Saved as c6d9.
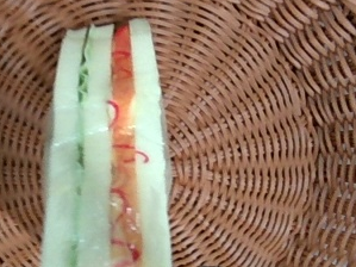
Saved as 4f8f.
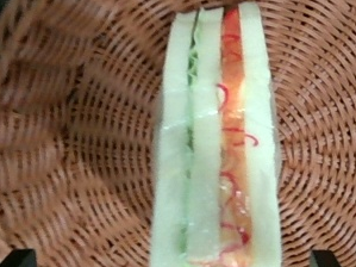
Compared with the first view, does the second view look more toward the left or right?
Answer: Left.
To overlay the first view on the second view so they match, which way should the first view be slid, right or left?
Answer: Right.
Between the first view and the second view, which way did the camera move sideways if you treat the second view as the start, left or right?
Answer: Right.
